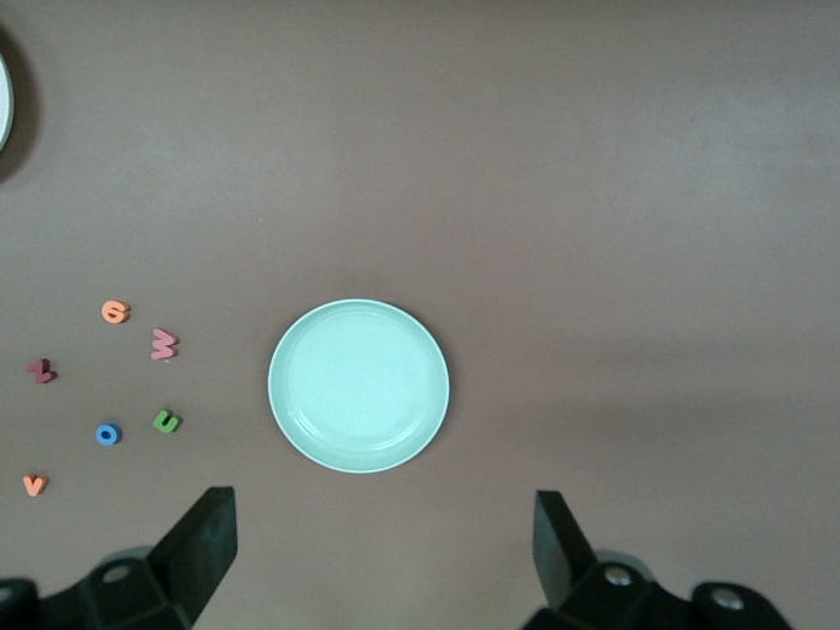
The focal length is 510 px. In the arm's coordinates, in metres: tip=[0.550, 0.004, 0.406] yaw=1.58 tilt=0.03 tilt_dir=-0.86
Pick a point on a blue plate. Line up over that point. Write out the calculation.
Blue plate: at (357, 370)
Spot straight below the gripper: (418, 324)
Offset right in the picture ≈ -0.070 m
Offset up in the picture ≈ -0.055 m
Picture right, in the arm's axes = (cos(yaw), sin(yaw)) = (cos(1.58), sin(1.58)) = (-0.009, 1.000)
Picture up, in the arm's axes = (-sin(yaw), cos(yaw)) = (-1.000, -0.009)
Move = offset right × picture right + offset up × picture up = -0.070 × (-0.009, 1.000) + (-0.055) × (-1.000, -0.009) = (0.056, -0.070) m
New position = tip + move = (0.550, 0.004) + (0.056, -0.070) = (0.606, -0.066) m
Distance to move = √(0.056² + (-0.070)²) = 0.090 m
Lined up before the move (within 0.02 m)? 0.090 ≥ 0.02, so no
